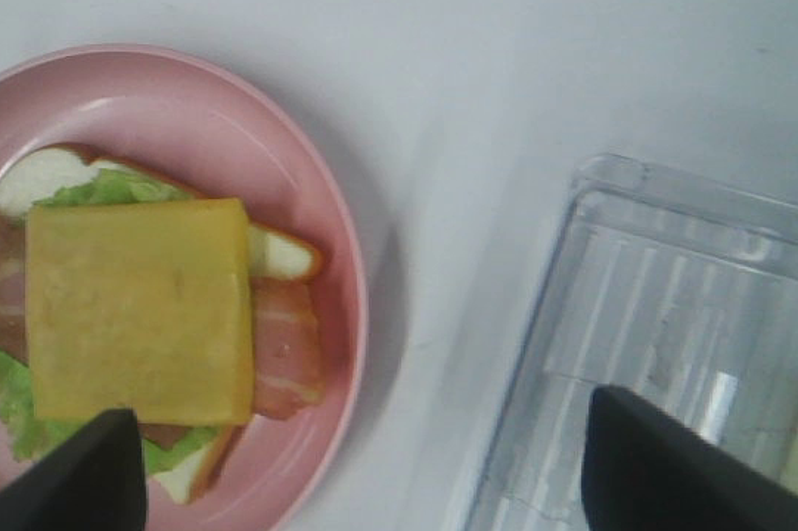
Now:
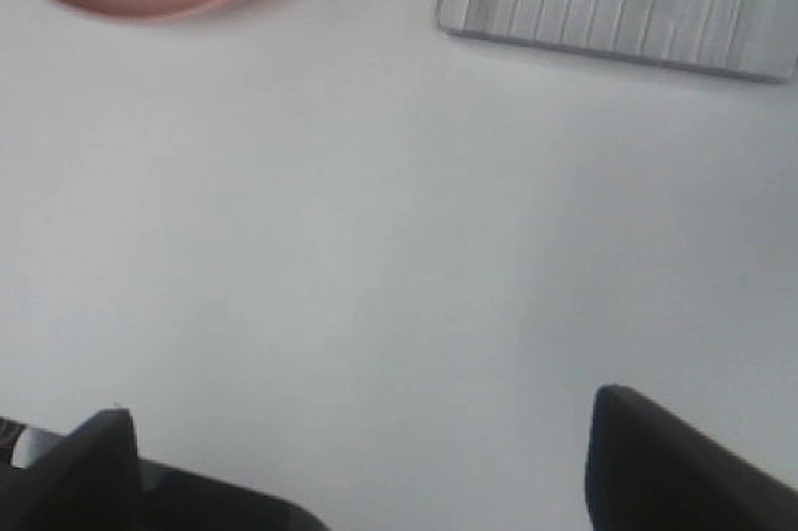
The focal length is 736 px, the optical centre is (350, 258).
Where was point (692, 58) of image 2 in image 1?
out of view
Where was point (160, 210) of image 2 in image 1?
out of view
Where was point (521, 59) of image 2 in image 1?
out of view
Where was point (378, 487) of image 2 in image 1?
out of view
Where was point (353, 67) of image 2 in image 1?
out of view
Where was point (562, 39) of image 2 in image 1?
out of view
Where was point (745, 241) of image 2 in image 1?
out of view
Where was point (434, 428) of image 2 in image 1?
out of view
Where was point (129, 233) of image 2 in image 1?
out of view
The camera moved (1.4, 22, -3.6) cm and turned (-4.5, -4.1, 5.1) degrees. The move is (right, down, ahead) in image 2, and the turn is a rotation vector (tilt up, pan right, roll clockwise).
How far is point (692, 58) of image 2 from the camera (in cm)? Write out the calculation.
In image 1: out of view, so can't triangulate
Estimated depth ≈ 30.2 cm
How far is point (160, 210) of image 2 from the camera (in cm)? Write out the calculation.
In image 1: out of view, so can't triangulate
Estimated depth ≈ 36.0 cm
